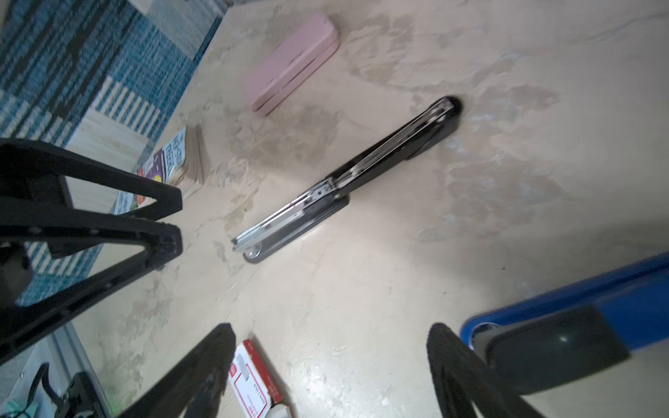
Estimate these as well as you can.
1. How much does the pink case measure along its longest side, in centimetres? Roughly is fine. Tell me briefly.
16 centimetres.
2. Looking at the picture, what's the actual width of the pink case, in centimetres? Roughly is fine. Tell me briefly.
I'd put it at 7 centimetres.
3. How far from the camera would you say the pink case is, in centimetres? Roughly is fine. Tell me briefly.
Estimated at 33 centimetres.
